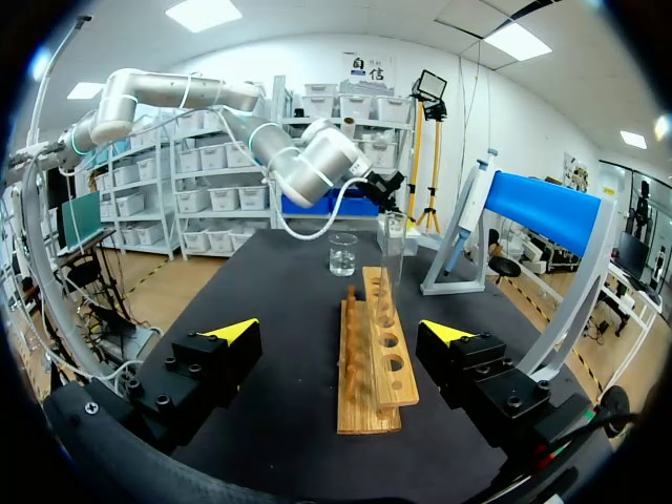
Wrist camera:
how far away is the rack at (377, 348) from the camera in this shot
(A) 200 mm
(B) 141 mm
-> A
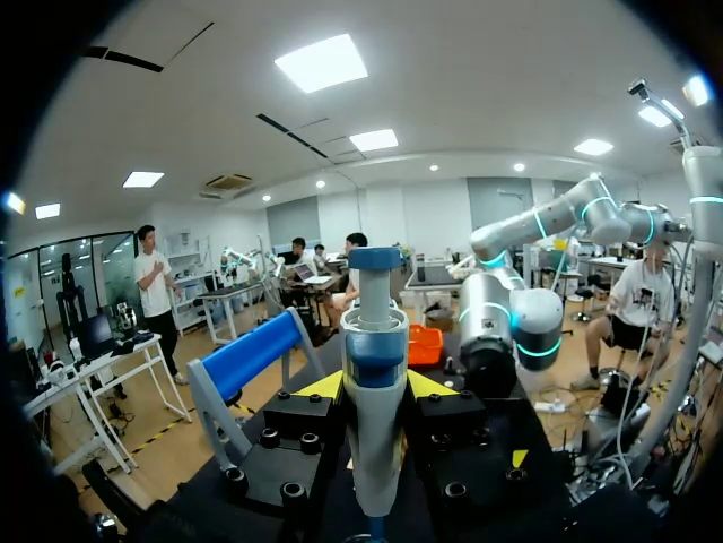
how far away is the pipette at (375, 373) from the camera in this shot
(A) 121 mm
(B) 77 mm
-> B
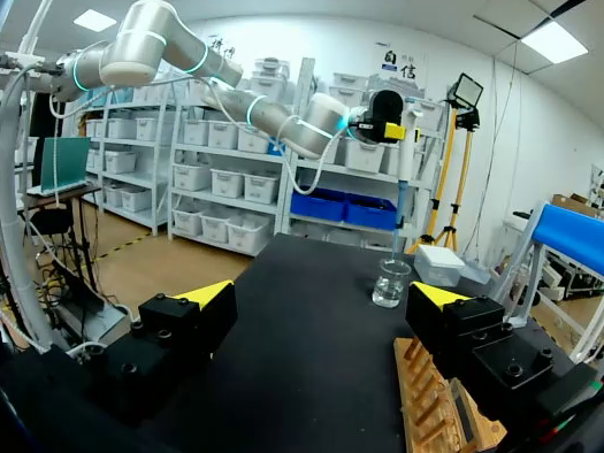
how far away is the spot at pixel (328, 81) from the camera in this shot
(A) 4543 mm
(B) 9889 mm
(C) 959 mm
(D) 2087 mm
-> D
